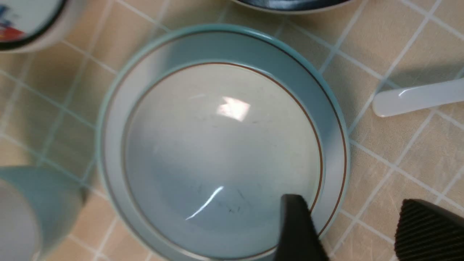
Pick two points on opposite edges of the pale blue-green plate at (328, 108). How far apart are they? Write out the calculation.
True size ≈ 16.8 cm
Opposite edges: (98, 142), (346, 142)
Apparent size = 346 - 98 = 248 px
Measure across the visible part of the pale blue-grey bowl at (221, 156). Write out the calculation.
True size ≈ 16.9 cm
Opposite edges: (99, 142), (347, 142)
Apparent size = 347 - 99 = 248 px
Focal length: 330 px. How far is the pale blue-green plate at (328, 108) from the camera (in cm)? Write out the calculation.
Depth = focal length · true size / apparent size = 330 · 16.8 / 248 = 22.4 cm
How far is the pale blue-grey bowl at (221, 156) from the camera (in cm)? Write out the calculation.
Depth = focal length · true size / apparent size = 330 · 16.9 / 248 = 22.5 cm
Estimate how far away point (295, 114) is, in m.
0.218
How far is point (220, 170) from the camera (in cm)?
23.5
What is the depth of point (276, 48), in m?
0.207
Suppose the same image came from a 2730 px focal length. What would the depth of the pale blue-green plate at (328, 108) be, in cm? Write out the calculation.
Depth = focal length · true size / apparent size = 2730 · 16.8 / 248 = 184.9 cm
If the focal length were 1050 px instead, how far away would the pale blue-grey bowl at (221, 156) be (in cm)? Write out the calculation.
Depth = focal length · true size / apparent size = 1050 · 16.9 / 248 = 71.6 cm
